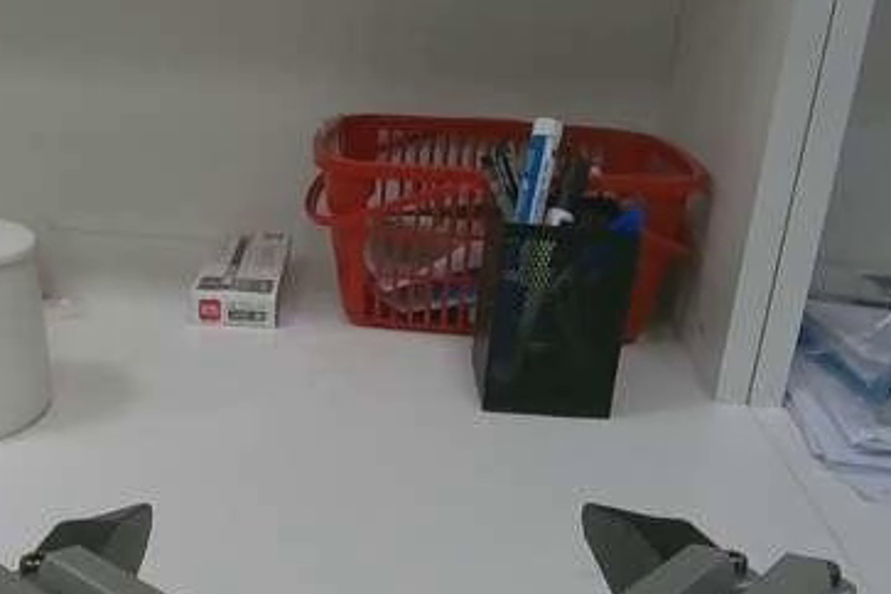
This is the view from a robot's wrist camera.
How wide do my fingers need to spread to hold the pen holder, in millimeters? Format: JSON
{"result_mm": 79}

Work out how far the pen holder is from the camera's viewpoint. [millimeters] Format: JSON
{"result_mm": 516}

